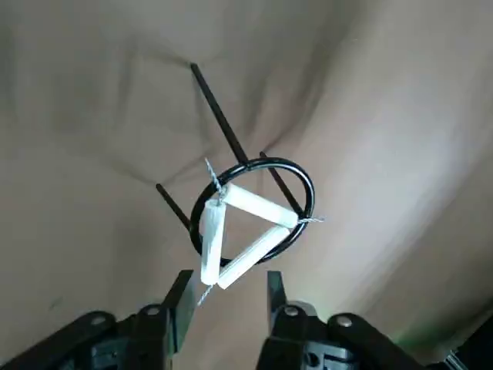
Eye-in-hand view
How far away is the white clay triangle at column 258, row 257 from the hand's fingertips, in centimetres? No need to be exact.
3
